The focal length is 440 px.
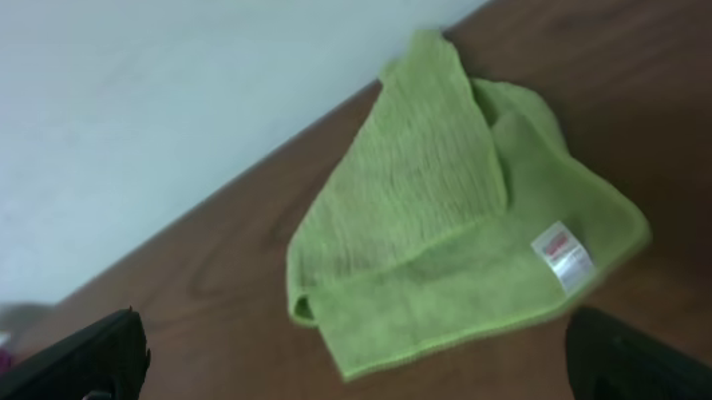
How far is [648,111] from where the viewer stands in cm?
26.1

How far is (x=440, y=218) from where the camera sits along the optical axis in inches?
11.63

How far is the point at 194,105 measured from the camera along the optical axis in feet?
1.40

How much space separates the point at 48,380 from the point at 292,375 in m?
0.28

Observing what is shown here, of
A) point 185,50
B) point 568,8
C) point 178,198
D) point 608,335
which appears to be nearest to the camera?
point 608,335

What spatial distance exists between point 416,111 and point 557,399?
216 millimetres

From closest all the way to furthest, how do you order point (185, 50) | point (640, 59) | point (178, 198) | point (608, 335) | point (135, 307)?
point (608, 335), point (640, 59), point (185, 50), point (135, 307), point (178, 198)

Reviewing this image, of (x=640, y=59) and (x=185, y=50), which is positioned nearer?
(x=640, y=59)

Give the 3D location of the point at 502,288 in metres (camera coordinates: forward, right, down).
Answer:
(0.261, 0.087, 0.052)

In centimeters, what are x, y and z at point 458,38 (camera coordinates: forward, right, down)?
(38.1, 9.1, -14.4)

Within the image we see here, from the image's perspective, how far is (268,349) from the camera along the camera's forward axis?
0.35 metres

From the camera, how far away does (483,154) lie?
0.29 m

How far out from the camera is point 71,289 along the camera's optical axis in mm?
643

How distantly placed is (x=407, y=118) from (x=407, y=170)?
49 mm

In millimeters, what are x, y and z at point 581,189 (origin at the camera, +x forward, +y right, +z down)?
(243, 126, -6)

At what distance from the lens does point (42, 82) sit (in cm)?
38.7

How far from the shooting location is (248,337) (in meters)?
0.37

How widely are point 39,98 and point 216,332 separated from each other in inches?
10.92

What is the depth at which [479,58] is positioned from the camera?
35.7 cm

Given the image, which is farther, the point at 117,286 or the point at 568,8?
the point at 117,286

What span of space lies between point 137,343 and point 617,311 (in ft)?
0.75

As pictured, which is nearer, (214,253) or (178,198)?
(214,253)

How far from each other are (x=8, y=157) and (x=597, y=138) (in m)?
0.55
